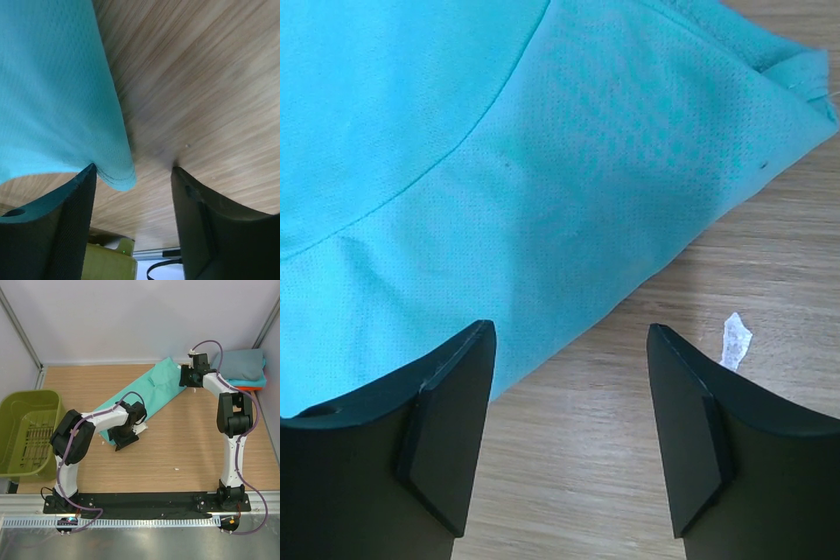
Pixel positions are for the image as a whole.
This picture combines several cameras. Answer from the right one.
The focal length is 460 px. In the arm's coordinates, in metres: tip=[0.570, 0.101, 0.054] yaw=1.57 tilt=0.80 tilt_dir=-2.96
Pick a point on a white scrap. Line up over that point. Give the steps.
White scrap: at (735, 341)
Going straight down, the gripper lands at: (581, 320)
Offset right in the picture ≈ 0.057 m
Offset up in the picture ≈ -0.007 m
Picture right, in the arm's axes = (cos(yaw), sin(yaw)) = (cos(1.57), sin(1.57)) = (0.001, 1.000)
Picture up, in the arm's axes = (-sin(yaw), cos(yaw)) = (-1.000, 0.001)
Move = offset right · picture right + offset up · picture up = 0.057 · (0.001, 1.000) + (-0.007) · (-1.000, 0.001) = (0.007, 0.057) m
New position = tip + move = (0.570, 0.101) + (0.007, 0.057) = (0.577, 0.158) m
Length of the move = √(0.007² + 0.057²) = 0.057 m
Lined up before moving (within 0.02 m)? 0.057 ≥ 0.02, so no
